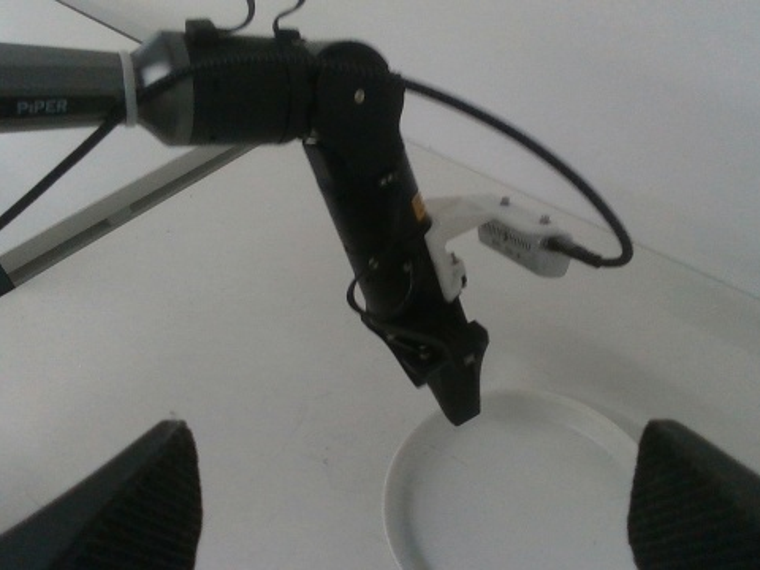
**Question:** whats the distance gripper tips -> the bowl at pixel (537, 491)
**Answer:** It's 16.2 inches.

